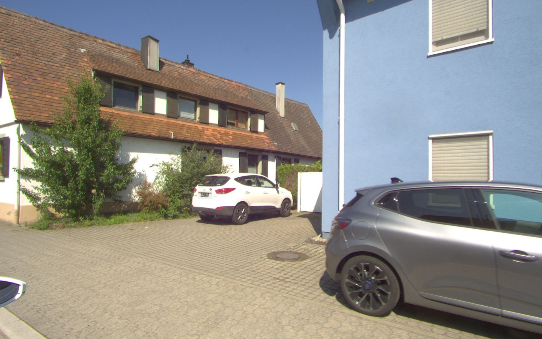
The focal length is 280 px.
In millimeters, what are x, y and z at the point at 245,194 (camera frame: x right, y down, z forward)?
(-868, 628, 9191)

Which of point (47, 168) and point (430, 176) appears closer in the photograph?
point (430, 176)

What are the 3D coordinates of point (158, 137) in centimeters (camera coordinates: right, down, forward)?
(-463, -148, 1141)

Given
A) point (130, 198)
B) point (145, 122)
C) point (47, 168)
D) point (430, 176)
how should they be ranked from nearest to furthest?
point (430, 176) → point (47, 168) → point (130, 198) → point (145, 122)

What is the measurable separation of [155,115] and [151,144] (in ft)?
4.99

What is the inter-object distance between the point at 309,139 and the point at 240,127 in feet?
20.7

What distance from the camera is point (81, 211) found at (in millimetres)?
9235

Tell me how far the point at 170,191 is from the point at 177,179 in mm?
652

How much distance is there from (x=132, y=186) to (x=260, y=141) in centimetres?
742

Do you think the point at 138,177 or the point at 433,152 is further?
the point at 138,177

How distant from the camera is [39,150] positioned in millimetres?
8625

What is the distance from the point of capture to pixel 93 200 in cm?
946

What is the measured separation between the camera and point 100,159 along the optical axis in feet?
29.4

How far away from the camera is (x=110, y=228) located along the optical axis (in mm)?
8006

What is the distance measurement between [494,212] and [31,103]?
1217 centimetres

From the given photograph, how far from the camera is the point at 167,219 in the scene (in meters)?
10.1

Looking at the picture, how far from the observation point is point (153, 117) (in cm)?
1209

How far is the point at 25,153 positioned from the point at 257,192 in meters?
7.49

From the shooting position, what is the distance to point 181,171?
1216 cm

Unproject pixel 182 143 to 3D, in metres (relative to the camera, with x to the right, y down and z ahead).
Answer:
(-4.01, -1.36, 12.46)

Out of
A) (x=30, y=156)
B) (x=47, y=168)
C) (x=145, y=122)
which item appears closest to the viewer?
(x=47, y=168)

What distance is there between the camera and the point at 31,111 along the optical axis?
8.89 m

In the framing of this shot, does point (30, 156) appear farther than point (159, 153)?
No
